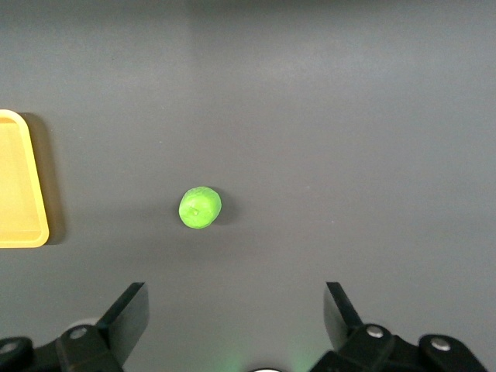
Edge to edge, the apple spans 2.8 inches.
